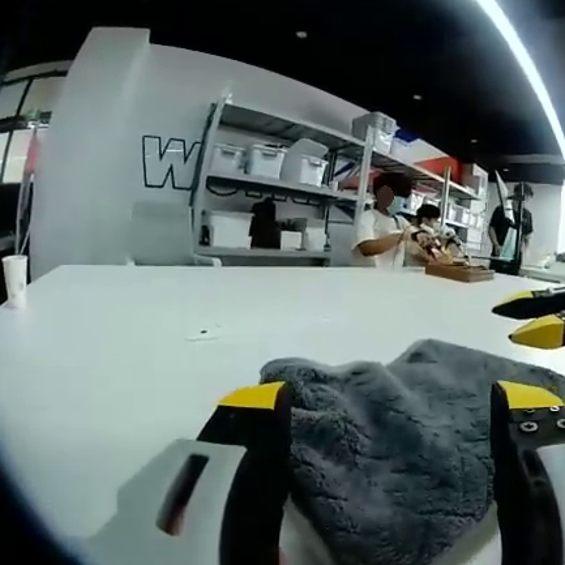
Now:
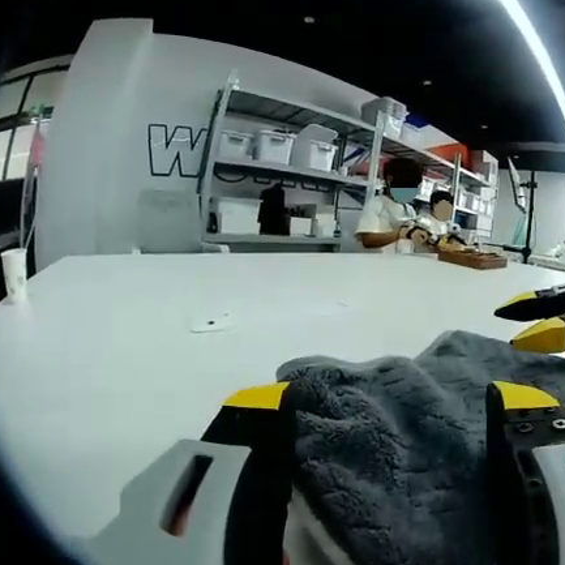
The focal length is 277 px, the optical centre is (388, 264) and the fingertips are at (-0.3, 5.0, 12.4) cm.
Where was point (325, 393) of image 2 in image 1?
[301, 389]
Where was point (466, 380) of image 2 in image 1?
[433, 383]
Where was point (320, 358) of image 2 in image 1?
[298, 359]
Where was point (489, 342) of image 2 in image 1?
[460, 349]
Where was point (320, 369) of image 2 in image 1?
[296, 368]
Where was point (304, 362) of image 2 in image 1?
[283, 362]
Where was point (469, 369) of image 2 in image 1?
[437, 374]
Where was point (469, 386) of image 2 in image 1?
[435, 389]
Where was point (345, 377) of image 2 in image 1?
[319, 377]
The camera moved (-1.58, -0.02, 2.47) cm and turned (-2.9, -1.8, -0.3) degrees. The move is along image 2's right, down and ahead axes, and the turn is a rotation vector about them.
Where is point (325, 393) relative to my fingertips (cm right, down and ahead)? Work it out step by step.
In image 1: (301, 389)
Lens distortion: too large to triangulate
Depth ≈ 13.3 cm
Right of the camera ≈ -3.3 cm
Down from the camera ≈ 6.9 cm
From the fingertips = (right, down, depth) − fingertips = (-3.3, 6.9, 13.3) − (-0.3, 5.0, 12.4) = (-3.0, 1.9, 0.9) cm
Is that point where the fingertips would close? no
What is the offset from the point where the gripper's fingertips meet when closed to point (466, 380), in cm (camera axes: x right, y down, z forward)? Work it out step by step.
In image 1: (433, 383)
Lens distortion: too large to triangulate
Depth ≈ 18.6 cm
Right of the camera ≈ 5.7 cm
Down from the camera ≈ 8.6 cm
From the fingertips = (right, down, depth) − fingertips = (5.7, 8.6, 18.6) − (-0.3, 5.0, 12.4) = (6.0, 3.6, 6.2) cm
Is that point where the fingertips would close? no
